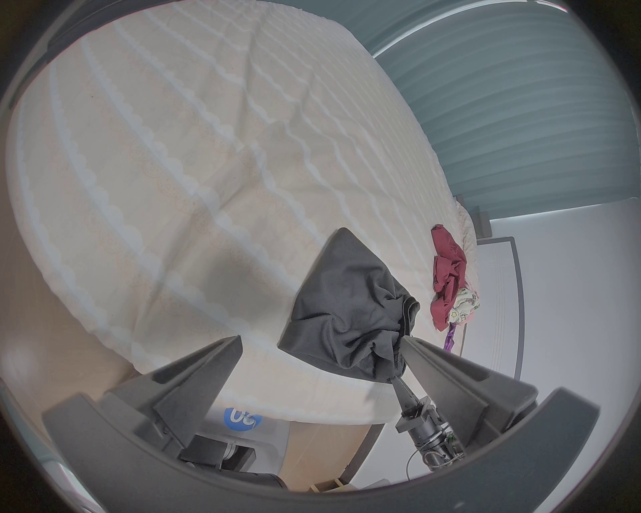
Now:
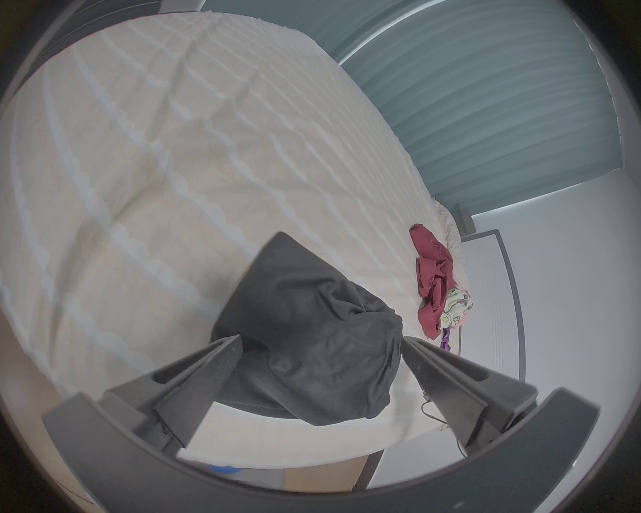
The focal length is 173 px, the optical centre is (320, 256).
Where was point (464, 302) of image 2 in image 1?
[472, 301]
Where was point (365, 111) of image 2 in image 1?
[399, 110]
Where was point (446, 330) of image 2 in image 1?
[452, 325]
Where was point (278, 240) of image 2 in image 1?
[341, 234]
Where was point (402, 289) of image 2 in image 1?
[421, 282]
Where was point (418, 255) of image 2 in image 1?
[436, 254]
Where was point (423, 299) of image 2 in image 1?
[436, 293]
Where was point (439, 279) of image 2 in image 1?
[452, 277]
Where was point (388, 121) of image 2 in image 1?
[418, 118]
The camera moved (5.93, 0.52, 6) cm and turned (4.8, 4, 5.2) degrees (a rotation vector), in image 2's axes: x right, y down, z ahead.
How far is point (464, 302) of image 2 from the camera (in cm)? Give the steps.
Match in image 1: (472, 301)
Lens distortion: too large to triangulate
Depth ≈ 52.0 cm
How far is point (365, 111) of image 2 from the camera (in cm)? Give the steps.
Match in image 1: (399, 110)
Lens distortion: too large to triangulate
Depth ≈ 62.4 cm
